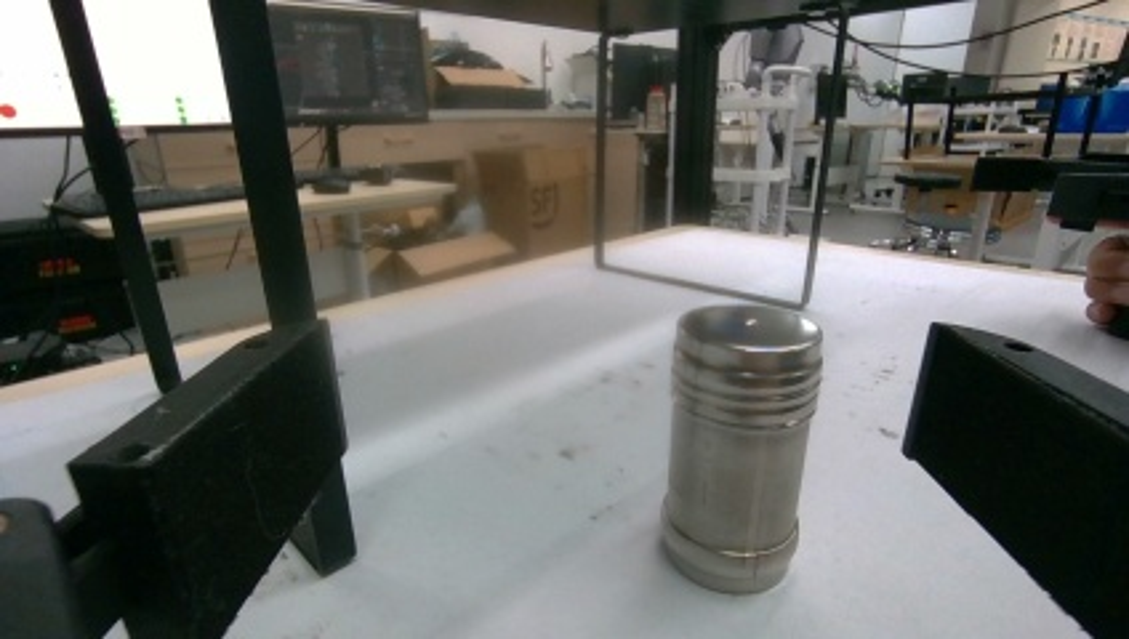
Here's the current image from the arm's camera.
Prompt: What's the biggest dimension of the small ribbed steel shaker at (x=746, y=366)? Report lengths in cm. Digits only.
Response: 8.4

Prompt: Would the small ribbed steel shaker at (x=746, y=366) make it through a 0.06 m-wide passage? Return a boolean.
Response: True

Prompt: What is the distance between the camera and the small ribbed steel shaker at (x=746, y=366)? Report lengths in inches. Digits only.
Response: 5.9

